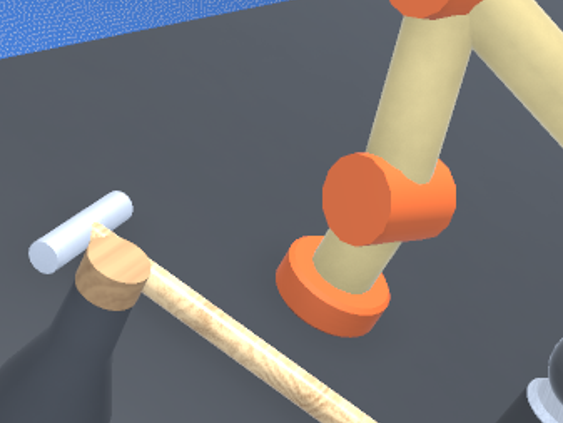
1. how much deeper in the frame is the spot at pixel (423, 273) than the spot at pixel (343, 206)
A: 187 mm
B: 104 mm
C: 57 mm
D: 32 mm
A
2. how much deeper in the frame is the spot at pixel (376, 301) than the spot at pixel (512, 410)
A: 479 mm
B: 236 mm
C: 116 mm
B
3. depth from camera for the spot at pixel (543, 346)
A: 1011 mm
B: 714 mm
A
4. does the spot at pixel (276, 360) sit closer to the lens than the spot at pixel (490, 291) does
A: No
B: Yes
B
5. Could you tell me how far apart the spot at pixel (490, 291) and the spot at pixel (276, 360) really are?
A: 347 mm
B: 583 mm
A
